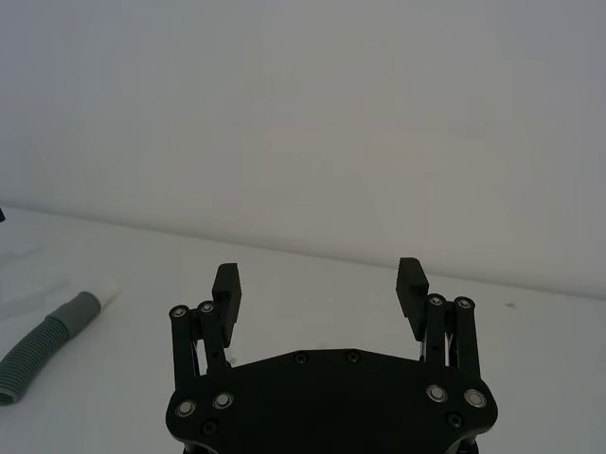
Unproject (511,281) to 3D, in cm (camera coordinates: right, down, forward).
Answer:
(23.5, 6.2, 42.0)

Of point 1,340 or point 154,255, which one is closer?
point 1,340

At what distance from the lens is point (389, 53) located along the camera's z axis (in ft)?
1.056

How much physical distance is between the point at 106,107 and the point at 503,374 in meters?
0.487

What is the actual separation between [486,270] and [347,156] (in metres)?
0.205

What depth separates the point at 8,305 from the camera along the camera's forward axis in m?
0.370

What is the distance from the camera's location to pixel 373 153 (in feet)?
1.226

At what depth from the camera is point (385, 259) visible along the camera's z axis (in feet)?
1.447

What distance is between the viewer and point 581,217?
359mm

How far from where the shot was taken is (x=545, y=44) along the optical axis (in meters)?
0.292

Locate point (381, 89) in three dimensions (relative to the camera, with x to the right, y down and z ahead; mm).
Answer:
(70, -126, 339)

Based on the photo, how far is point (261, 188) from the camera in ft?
1.402

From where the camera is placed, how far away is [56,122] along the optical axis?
17.23 inches

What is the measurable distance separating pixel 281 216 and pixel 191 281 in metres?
0.126

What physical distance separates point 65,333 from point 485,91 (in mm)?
422

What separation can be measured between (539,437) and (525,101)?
0.891 ft

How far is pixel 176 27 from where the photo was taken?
0.357 m

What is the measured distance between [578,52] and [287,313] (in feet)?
1.107

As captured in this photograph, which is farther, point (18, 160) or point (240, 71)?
point (18, 160)

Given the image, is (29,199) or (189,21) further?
(29,199)

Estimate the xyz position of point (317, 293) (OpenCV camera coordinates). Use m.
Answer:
(0.014, 0.073, 0.408)
